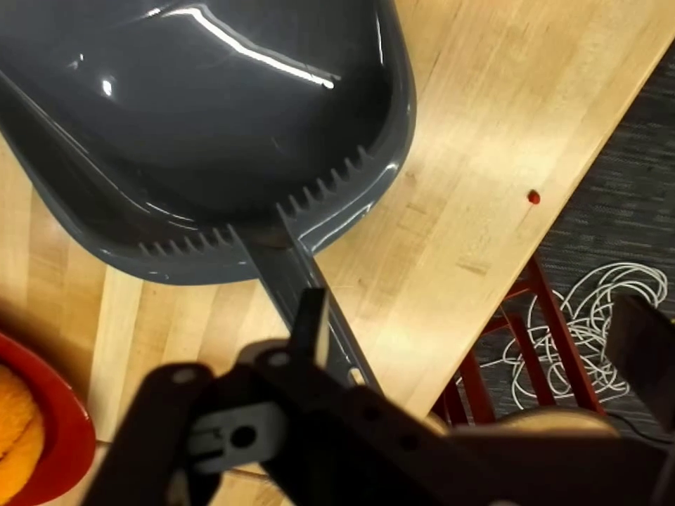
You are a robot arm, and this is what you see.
Operator: which one closer to camera, the spot at [75, 403] or the dust pan @ [207, 126]? Answer in a sentence.
Robot: The dust pan @ [207, 126] is nearer the lens.
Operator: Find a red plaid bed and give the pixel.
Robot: I can't see the red plaid bed here.
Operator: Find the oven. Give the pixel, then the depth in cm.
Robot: No oven in view, so I can't say.
